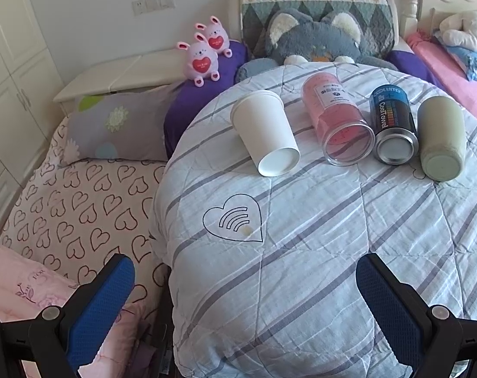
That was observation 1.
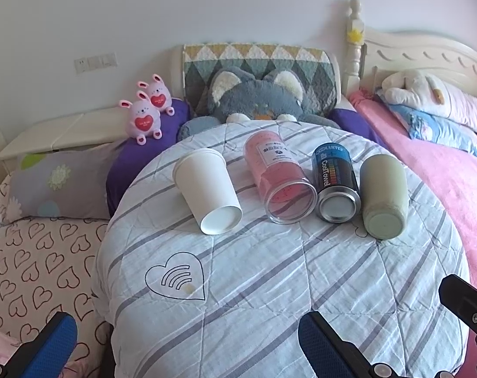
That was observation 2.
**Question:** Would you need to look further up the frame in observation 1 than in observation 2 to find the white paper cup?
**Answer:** yes

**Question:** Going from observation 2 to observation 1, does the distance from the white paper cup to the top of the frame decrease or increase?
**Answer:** decrease

